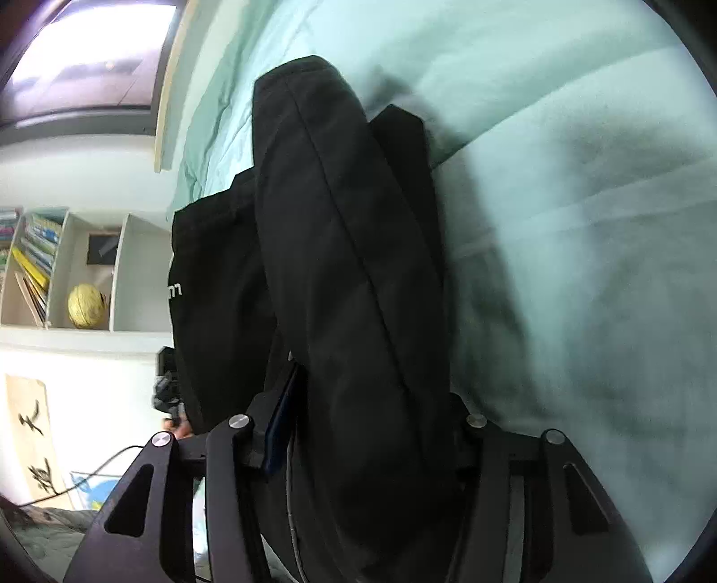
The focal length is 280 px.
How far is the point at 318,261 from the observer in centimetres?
8.8

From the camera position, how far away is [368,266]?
82 millimetres

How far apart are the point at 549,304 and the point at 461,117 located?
0.10 metres

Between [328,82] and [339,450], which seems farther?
[328,82]

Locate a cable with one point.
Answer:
(96, 472)

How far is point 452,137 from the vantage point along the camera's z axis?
0.11 m

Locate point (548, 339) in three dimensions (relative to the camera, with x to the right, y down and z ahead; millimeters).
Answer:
(75, 16, 90)

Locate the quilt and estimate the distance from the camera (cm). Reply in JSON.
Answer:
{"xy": [582, 202], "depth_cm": 7.2}

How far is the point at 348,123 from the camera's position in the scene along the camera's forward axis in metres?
0.10

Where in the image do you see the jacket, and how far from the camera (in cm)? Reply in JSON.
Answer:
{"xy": [349, 278], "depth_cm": 8.4}

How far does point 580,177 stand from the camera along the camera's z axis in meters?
0.07

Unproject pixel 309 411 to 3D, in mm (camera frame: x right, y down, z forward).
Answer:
(-18, 42, 95)

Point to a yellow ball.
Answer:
(86, 306)

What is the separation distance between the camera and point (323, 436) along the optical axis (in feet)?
0.28

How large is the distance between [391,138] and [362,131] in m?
0.03

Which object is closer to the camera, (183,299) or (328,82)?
(328,82)

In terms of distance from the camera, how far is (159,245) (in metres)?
1.21

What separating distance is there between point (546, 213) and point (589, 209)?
0.75 inches

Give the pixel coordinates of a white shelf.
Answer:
[67, 269]

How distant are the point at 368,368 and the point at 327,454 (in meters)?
0.04

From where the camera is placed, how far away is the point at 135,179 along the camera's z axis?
2.971ft

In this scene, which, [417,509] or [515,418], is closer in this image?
[417,509]
